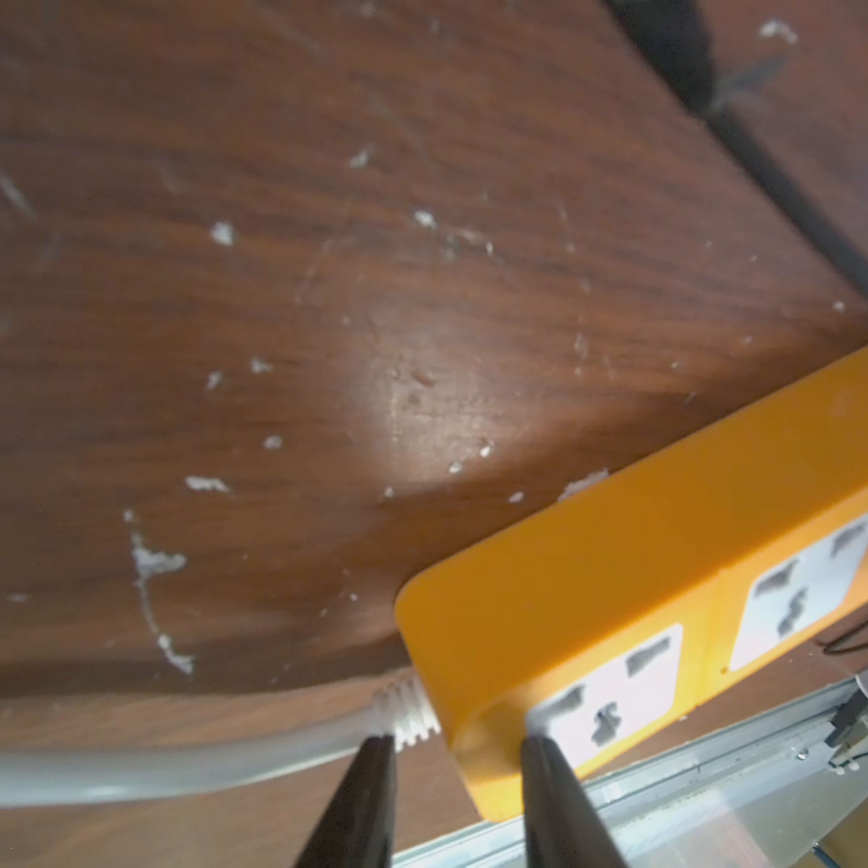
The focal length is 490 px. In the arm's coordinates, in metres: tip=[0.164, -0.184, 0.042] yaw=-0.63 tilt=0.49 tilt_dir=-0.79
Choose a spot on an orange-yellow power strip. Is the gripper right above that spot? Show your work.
Orange-yellow power strip: pixel (628, 601)
Going straight down, the gripper lands at: (452, 729)
Error right in the picture: about 0.031 m
Error up in the picture: about 0.027 m
Picture right, in the arm's axes = (cos(yaw), sin(yaw)) = (cos(-0.63), sin(-0.63)) = (0.808, -0.589)
Picture up, in the arm's axes = (-sin(yaw), cos(yaw)) = (0.589, 0.808)
Move = error right * picture right + error up * picture up = 0.031 * (0.808, -0.589) + 0.027 * (0.589, 0.808) = (0.041, 0.004) m
New position = tip + move = (0.164, -0.184) + (0.041, 0.004) = (0.205, -0.180) m
Distance to move = sqrt(0.041^2 + 0.004^2) = 0.041 m
Lined up (within 0.02 m)? 0.041 >= 0.02, so no
